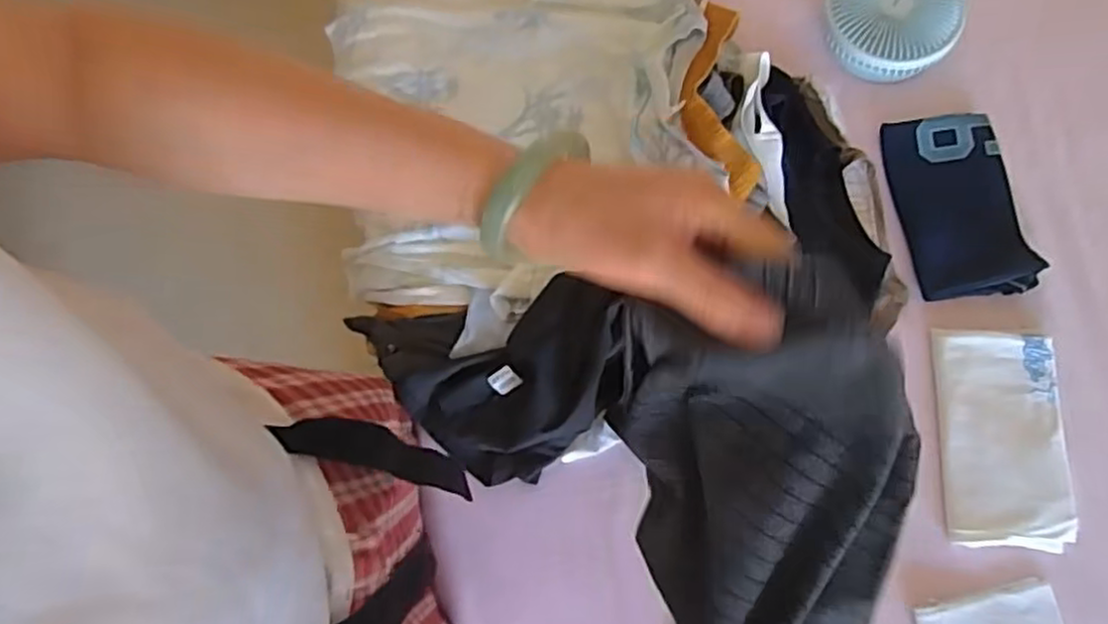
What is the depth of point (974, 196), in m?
0.89
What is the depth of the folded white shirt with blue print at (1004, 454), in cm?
82.8
